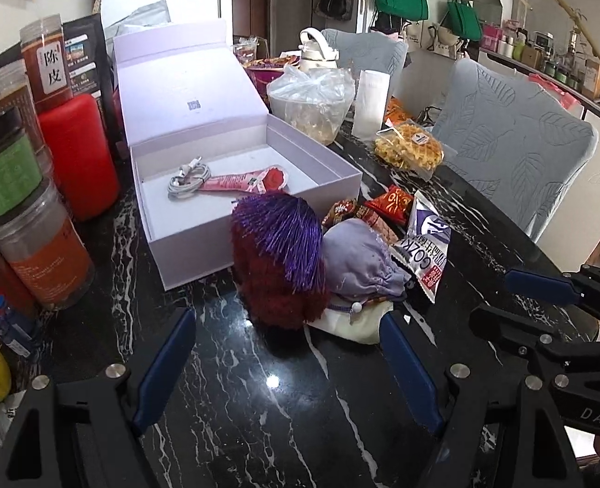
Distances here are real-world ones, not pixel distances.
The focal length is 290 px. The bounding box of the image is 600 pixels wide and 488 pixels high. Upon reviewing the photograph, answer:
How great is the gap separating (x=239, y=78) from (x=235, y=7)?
12.225ft

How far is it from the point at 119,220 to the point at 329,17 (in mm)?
2402

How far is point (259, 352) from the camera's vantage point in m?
0.206

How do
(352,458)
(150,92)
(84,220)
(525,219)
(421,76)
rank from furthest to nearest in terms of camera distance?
(421,76) → (525,219) → (150,92) → (84,220) → (352,458)

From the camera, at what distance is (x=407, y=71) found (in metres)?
1.923

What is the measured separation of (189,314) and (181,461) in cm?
12.5

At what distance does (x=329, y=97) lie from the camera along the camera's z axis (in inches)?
15.57

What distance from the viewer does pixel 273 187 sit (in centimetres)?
33.9

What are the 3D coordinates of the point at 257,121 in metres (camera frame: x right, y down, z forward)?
(-0.066, -0.192, 0.418)

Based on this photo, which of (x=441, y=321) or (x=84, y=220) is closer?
(x=441, y=321)

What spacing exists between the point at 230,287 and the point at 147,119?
291 millimetres

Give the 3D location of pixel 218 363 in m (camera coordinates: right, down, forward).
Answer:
(-0.060, 0.091, 0.195)

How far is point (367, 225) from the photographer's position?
8.96 inches

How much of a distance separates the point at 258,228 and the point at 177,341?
100 mm

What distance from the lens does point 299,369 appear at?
198 millimetres

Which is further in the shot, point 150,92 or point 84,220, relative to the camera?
point 150,92

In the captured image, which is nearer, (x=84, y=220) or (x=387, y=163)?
(x=84, y=220)

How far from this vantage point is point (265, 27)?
308.3cm

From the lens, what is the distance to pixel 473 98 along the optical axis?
0.570 metres

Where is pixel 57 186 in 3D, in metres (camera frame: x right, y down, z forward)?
(-0.265, -0.061, 0.225)

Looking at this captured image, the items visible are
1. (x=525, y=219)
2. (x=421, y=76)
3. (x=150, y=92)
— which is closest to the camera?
(x=150, y=92)

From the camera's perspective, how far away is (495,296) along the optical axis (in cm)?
25.0

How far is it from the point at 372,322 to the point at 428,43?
2.580 m
